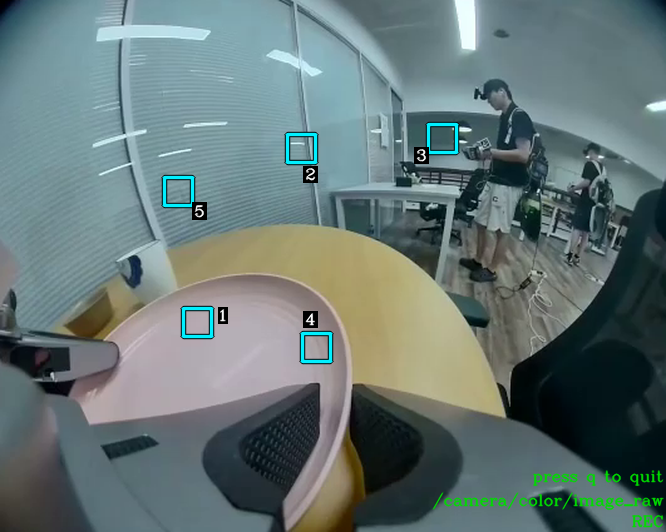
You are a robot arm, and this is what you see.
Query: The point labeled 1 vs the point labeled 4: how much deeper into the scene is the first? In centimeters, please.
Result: The point labeled 1 is 3.1 cm farther back.
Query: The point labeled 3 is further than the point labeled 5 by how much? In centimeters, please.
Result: 269.7 cm more distance.
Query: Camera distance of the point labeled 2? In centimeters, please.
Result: Its depth is about 123.2 cm.
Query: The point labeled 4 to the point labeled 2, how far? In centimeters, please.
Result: My estimate is 142.9 cm.
